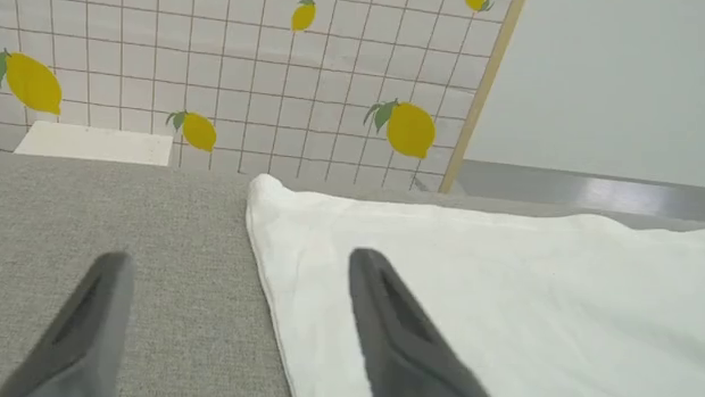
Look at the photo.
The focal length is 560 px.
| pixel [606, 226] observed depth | 0.42 m |
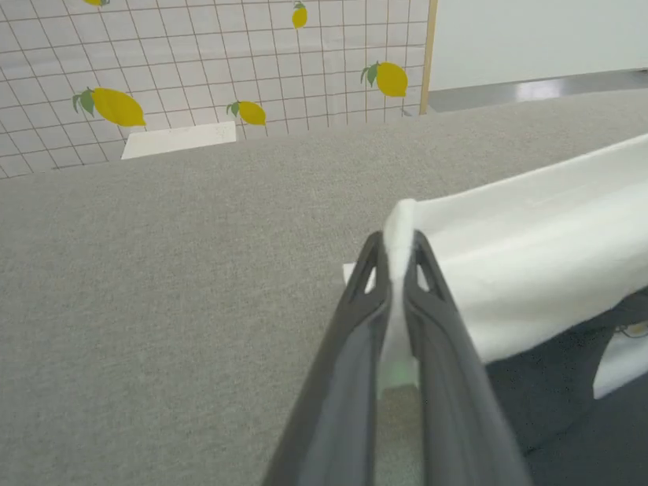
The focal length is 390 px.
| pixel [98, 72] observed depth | 0.79 m |
